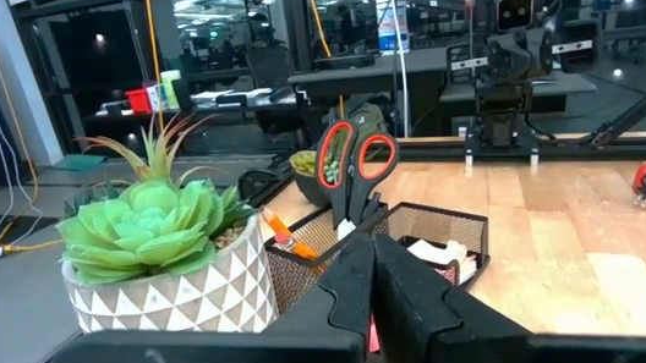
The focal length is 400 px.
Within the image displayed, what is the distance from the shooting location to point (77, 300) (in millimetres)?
234

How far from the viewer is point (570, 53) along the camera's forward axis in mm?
508

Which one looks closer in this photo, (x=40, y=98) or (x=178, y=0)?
(x=178, y=0)

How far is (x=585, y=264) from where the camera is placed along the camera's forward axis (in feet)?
1.275

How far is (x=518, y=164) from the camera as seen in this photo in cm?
67.0

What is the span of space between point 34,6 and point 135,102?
2835mm

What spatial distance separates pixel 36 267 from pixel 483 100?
8.798 feet

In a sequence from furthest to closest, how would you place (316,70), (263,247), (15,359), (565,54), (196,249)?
(15,359) > (316,70) > (565,54) > (263,247) > (196,249)

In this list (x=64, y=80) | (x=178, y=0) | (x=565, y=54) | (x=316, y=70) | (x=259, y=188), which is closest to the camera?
(x=565, y=54)

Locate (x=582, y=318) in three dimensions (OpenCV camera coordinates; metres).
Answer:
(0.216, 0.114, 0.321)

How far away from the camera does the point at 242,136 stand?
12.621ft

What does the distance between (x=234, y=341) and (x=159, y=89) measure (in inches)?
98.87

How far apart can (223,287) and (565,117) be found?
98.5 cm

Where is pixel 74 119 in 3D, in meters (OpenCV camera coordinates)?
(-2.756, -0.691, 4.413)

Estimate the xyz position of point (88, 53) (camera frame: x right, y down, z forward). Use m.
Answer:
(-2.389, -1.311, 4.067)

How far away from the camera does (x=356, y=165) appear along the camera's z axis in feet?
1.192

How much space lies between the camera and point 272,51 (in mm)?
3416

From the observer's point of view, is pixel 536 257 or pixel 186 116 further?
pixel 186 116

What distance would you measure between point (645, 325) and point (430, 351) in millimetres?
351

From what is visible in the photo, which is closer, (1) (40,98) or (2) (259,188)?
(2) (259,188)

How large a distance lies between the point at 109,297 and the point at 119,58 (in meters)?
4.386

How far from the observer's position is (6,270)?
2374 millimetres

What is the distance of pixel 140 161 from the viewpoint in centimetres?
30.9
